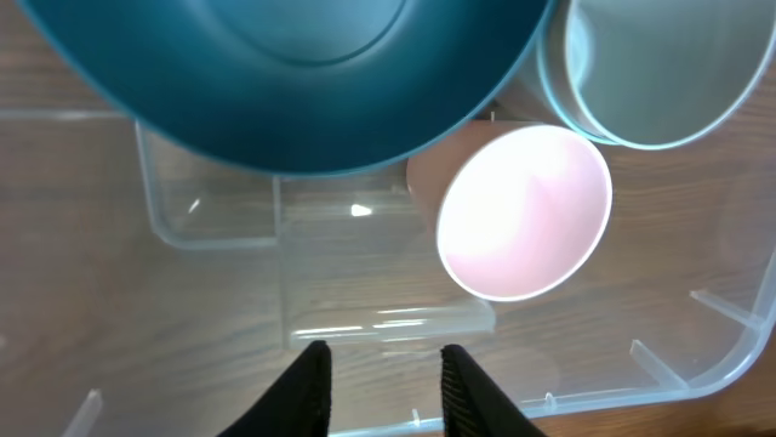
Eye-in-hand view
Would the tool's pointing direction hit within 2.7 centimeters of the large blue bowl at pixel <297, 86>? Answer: No.
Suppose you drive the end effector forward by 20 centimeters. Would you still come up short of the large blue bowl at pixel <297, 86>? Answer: No.
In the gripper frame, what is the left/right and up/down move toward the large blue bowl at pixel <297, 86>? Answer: Left 4.3 centimeters / up 4.7 centimeters.
